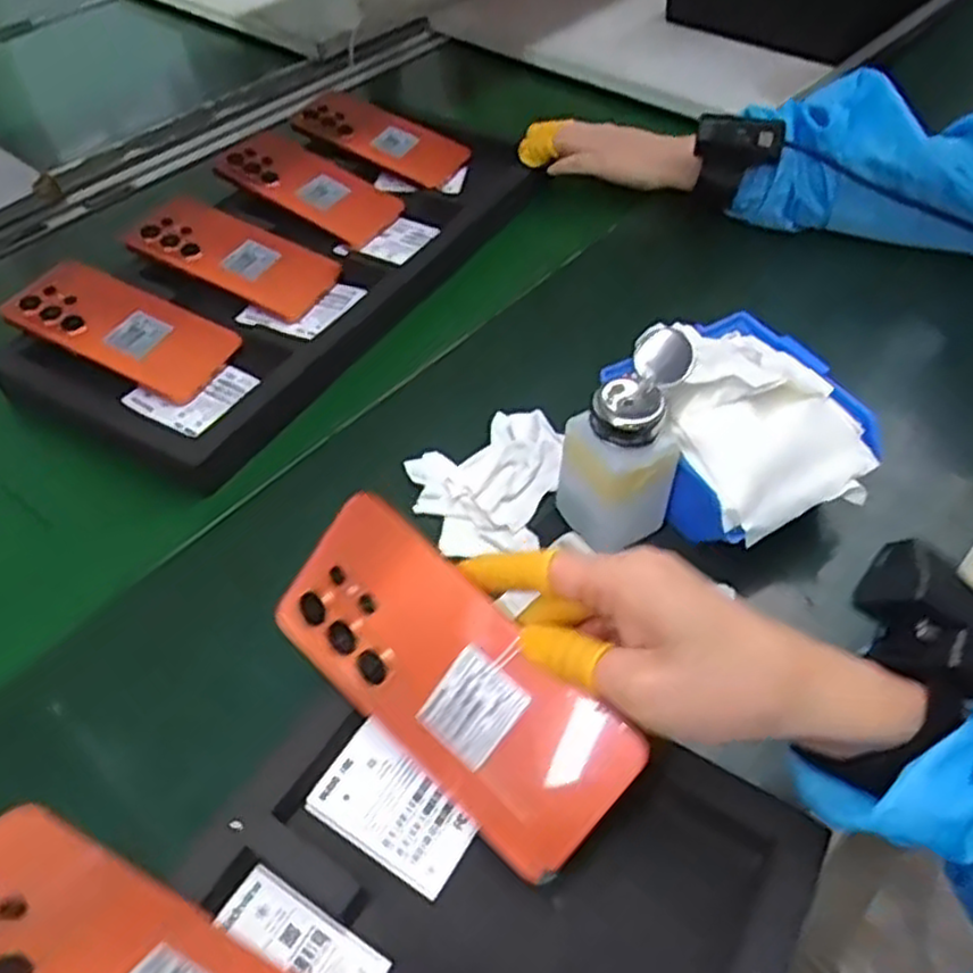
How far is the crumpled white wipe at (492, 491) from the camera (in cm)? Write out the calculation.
Edge pixels: (402, 465), (560, 464)
Actual size across the view ~ 10.2 cm
Apparent size = sqrt((560 - 402)**2 + (465 - 464)**2) = 158 px
Focal length ~ 840 px
Depth = focal length * actual size / apparent size = 840 * 10.2 / 158 = 54.2 cm
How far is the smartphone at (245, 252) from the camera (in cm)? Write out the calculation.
Edge pixels: (150, 214), (323, 296)
Actual size across the view ~ 15.9 cm
Apparent size = sqrt((323 - 150)**2 + (296 - 214)**2) = 191 px
Depth = focal length * actual size / apparent size = 840 * 15.9 / 191 = 69.9 cm
